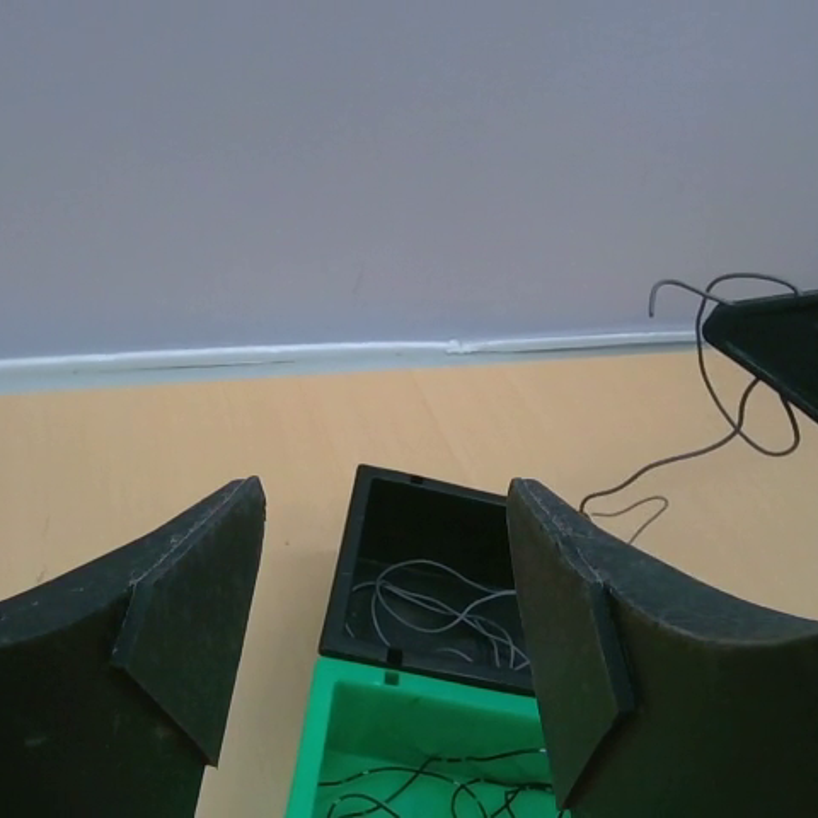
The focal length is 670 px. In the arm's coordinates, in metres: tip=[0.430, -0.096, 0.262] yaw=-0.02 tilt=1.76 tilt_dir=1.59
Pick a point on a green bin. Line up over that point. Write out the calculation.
Green bin: pixel (406, 750)
Spot straight below the gripper: (305, 786)
Offset right in the image ≈ 0.051 m
Offset up in the image ≈ 0.041 m
Image right, in the arm's axes = (cos(yaw), sin(yaw)) = (cos(-0.02), sin(-0.02)) = (1.000, -0.020)
Image up, in the arm's axes = (-sin(yaw), cos(yaw)) = (0.020, 1.000)
Move = offset right * image right + offset up * image up = 0.051 * (1.000, -0.020) + 0.041 * (0.020, 1.000) = (0.052, 0.040) m
Goal = tip + move = (0.430, -0.096) + (0.052, 0.040) = (0.482, -0.056) m
Length of the move = sqrt(0.052^2 + 0.040^2) = 0.066 m
Lined up already (within 0.02 m)? 0.066 >= 0.02, so no
